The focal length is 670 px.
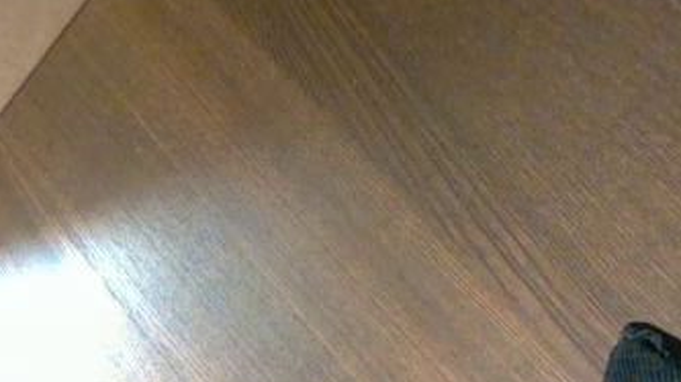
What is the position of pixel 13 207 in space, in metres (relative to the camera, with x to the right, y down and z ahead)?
(-0.252, 0.013, 0.497)

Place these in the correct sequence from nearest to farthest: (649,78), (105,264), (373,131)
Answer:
1. (649,78)
2. (373,131)
3. (105,264)

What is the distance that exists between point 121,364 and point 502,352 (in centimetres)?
25.9

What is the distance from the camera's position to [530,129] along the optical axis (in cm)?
37.3

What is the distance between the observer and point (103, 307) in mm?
473

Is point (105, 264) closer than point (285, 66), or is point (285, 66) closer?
point (285, 66)

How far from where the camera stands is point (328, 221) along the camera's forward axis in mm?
414

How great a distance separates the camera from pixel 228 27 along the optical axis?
431 millimetres

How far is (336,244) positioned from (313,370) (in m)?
0.080

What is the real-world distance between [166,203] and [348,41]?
0.166 meters

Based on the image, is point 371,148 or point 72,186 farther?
point 72,186

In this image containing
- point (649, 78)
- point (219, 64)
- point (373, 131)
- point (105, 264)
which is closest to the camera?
point (649, 78)

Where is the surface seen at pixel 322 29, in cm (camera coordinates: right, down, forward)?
(-1.2, -10.2, 41.0)

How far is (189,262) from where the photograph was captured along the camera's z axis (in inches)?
17.60

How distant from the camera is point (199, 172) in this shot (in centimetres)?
44.2

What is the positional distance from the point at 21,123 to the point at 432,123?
31.5cm

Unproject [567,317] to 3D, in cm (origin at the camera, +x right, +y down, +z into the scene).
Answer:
(12.0, 6.7, 37.2)

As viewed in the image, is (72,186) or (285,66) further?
(72,186)

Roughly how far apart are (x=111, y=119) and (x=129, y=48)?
0.174ft

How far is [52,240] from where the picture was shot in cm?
48.5

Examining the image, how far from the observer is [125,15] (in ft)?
1.499

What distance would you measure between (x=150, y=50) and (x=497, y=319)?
0.286 metres

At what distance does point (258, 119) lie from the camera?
426 mm
